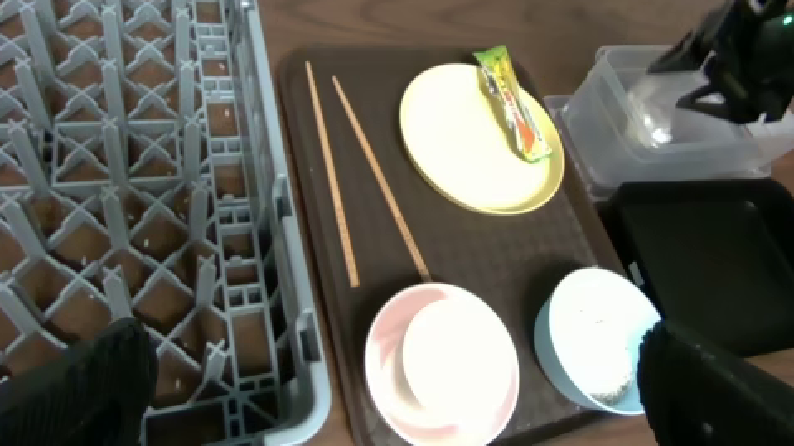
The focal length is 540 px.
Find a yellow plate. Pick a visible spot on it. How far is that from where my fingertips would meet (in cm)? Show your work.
Where the fingertips would meet: at (384, 352), depth ≈ 9.5 cm
Yellow plate: at (455, 133), depth ≈ 57.0 cm
Forward = object depth - fingertip depth = 57.0 - 9.5 = 47.5 cm
Right of the fingertips ≈ 7.0 cm
Down from the fingertips ≈ -6.4 cm
Distance = √(forward² + right² + down²) = √(47.5² + 7.0² + (-6.4)²) = 48.4 cm
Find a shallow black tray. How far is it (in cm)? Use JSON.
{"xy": [720, 242], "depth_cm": 61.1}
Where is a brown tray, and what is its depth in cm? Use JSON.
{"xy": [506, 257], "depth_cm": 51.2}
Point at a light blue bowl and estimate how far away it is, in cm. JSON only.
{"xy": [594, 286], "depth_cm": 49.0}
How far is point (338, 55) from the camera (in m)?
0.574
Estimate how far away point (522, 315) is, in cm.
48.5
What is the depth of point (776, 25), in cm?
42.8
